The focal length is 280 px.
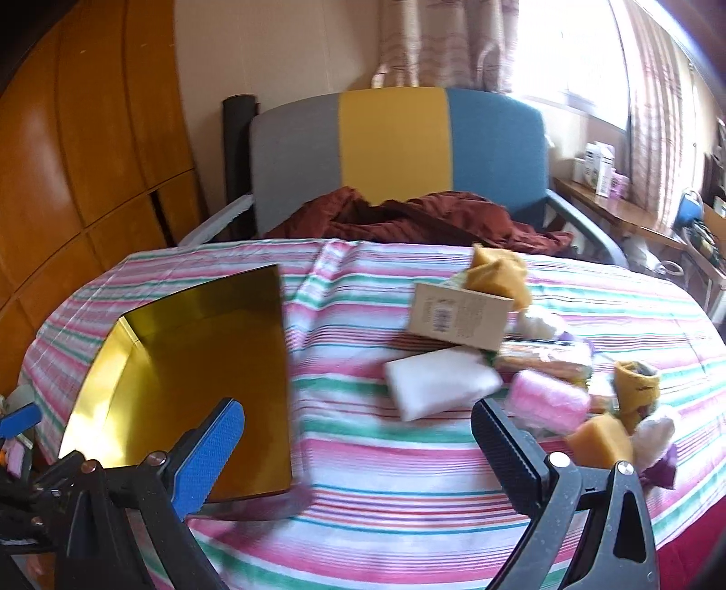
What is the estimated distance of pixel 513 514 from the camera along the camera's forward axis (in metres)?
0.144

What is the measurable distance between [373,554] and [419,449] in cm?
9.2

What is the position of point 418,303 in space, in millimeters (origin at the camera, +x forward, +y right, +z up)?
(261, 59, 13)

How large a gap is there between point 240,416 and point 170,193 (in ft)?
4.685

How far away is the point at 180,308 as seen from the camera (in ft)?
1.123

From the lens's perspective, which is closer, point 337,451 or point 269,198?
point 337,451

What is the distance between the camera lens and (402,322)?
0.319 meters

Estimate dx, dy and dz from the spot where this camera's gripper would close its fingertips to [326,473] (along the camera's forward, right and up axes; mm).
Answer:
(60, -24, -83)

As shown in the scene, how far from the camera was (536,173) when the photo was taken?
0.742 m

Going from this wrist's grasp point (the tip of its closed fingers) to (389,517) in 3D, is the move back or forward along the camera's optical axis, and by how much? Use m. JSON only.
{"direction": "forward", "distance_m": 0.030}

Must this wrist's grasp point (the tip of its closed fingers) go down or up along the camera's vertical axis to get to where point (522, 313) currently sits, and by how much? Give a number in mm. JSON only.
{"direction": "up", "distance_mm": 41}

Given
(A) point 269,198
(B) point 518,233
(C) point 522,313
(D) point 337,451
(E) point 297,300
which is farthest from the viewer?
(A) point 269,198

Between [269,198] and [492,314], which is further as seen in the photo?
[269,198]

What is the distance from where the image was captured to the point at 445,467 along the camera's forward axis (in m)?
0.186

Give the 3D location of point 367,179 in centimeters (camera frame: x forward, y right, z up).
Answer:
(88.3, 3.9, 47.9)

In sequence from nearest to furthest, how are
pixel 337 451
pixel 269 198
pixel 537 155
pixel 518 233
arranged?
1. pixel 337 451
2. pixel 518 233
3. pixel 537 155
4. pixel 269 198

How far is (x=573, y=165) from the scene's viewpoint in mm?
889

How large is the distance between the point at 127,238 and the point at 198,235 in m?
0.494

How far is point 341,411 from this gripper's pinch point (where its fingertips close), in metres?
0.115

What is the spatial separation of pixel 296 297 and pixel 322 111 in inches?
33.00

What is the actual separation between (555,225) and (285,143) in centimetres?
123.0

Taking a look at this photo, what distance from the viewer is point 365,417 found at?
0.228 meters

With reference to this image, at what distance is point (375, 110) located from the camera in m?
0.769

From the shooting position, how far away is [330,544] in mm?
145

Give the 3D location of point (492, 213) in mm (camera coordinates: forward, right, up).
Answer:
(517, 290, 221)

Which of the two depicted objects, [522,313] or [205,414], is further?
[522,313]

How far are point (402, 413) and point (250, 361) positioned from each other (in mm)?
173
